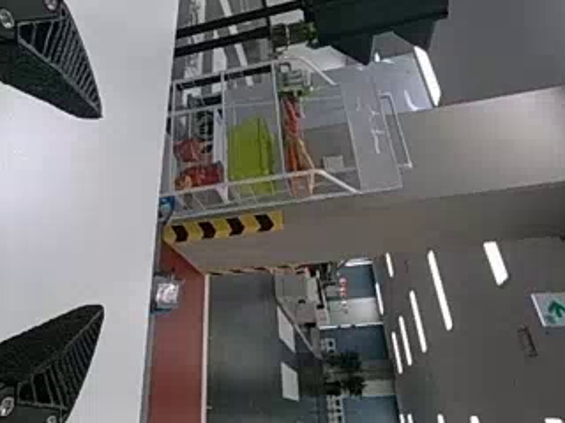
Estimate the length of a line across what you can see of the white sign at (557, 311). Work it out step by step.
Physical span ~ 23.0 cm
Endpoints: (557, 293), (557, 326)
Span in the image = 326 - 293 = 33 px
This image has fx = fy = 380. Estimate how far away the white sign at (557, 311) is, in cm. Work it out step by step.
Distance = focal length * physical span / span in the image = 380 * 23.0 / 33 = 264.8 cm
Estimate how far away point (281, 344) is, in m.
6.821
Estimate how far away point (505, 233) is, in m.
2.635
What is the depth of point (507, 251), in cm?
362.9
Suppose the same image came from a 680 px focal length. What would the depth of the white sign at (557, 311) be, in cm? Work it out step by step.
Distance = focal length * physical span / span in the image = 680 * 23.0 / 33 = 473.9 cm
